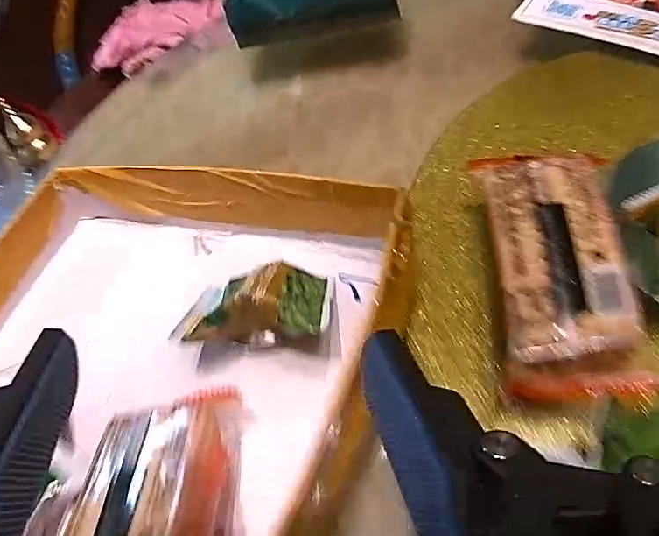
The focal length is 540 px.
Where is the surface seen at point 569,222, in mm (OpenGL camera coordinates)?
(104, 16, -217)

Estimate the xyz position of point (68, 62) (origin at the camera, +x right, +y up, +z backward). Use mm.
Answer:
(-583, 463, -1056)

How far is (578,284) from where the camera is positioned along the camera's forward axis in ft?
0.651

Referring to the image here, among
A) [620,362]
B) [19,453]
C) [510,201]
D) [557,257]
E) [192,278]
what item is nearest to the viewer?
[19,453]

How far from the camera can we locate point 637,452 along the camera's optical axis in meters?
0.147

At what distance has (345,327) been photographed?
9.17 inches

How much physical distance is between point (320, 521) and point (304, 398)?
0.189ft

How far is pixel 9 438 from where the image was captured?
0.244ft

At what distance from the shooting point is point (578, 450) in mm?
165

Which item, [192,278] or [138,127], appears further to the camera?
[138,127]

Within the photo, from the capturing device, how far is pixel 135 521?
6.27 inches

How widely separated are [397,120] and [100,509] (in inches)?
11.89

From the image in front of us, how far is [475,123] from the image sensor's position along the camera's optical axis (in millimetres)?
312

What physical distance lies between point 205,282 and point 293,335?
60 mm

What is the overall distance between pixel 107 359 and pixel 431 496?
0.211 m

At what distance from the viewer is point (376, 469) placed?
223 millimetres

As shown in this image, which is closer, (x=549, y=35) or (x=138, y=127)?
(x=549, y=35)

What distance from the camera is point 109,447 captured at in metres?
0.191

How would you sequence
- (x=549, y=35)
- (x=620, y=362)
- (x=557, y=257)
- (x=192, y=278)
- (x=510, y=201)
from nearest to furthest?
1. (x=620, y=362)
2. (x=557, y=257)
3. (x=510, y=201)
4. (x=192, y=278)
5. (x=549, y=35)

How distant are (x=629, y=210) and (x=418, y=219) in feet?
0.360

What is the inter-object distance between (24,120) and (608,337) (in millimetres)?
505

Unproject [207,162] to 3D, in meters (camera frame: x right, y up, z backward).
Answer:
(-0.091, 0.079, -0.395)
